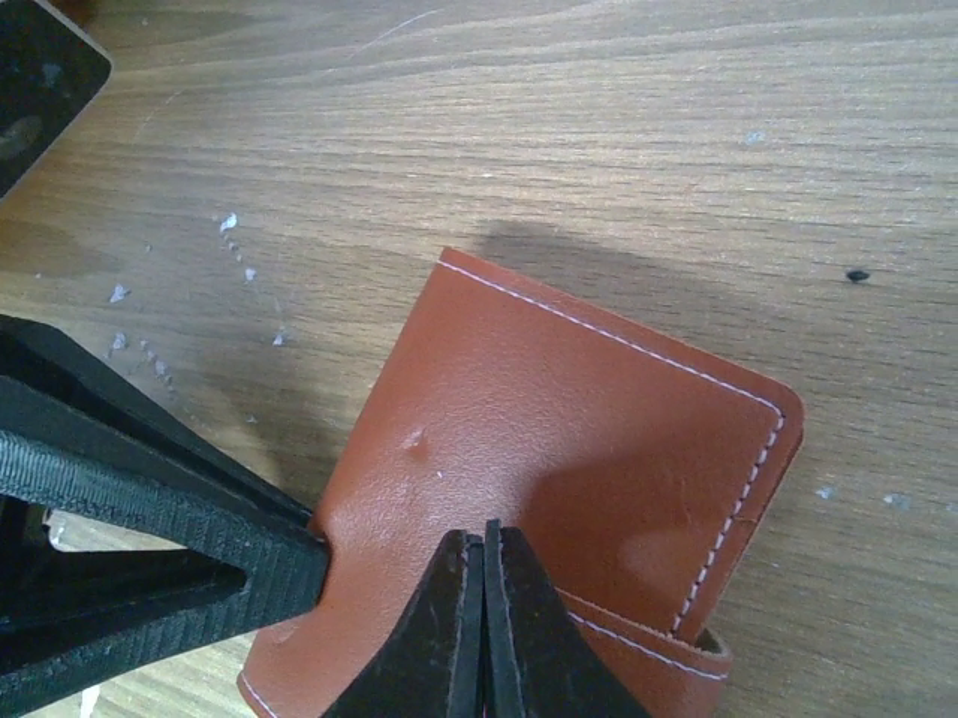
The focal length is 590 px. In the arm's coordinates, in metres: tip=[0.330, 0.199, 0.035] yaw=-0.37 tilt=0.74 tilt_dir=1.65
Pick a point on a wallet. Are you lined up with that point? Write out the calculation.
Wallet: at (527, 407)
Going straight down, the gripper lands at: (531, 545)
Gap right in the image: about 0.006 m
Gap up in the image: about 0.026 m
Image right, in the arm's axes = (cos(yaw), sin(yaw)) = (cos(-0.37), sin(-0.37)) = (0.932, -0.362)
Image up, in the arm's axes = (-sin(yaw), cos(yaw)) = (0.362, 0.932)
Move = gap right * image right + gap up * image up = 0.006 * (0.932, -0.362) + 0.026 * (0.362, 0.932) = (0.015, 0.022) m
New position = tip + move = (0.330, 0.199) + (0.015, 0.022) = (0.345, 0.221) m
Length of the move = sqrt(0.015^2 + 0.022^2) = 0.027 m
Lined up (within 0.02 m)? 0.027 >= 0.02, so no
